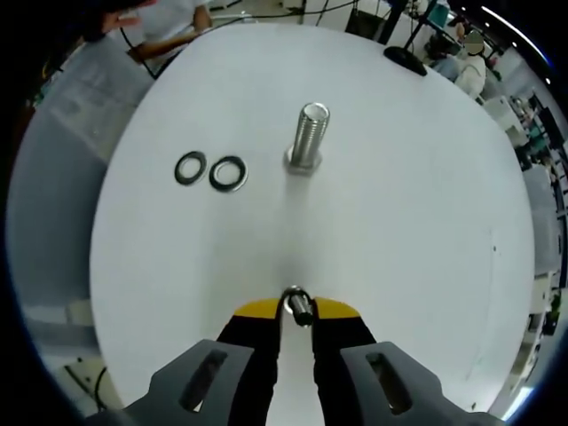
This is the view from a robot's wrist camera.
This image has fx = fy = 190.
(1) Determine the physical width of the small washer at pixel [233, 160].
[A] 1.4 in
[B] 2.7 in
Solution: A
